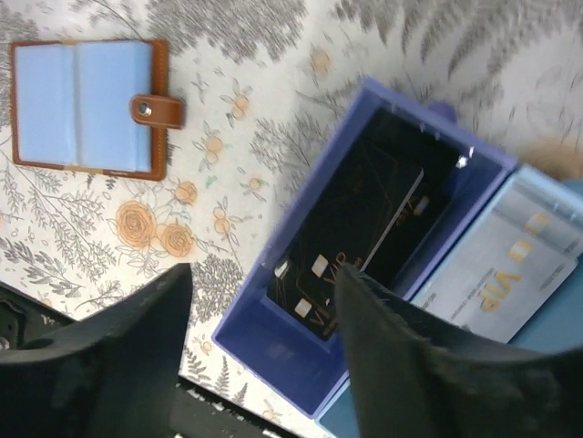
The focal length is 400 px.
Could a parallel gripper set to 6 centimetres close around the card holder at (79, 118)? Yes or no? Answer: No
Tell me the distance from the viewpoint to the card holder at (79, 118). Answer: Roughly 31.2 centimetres
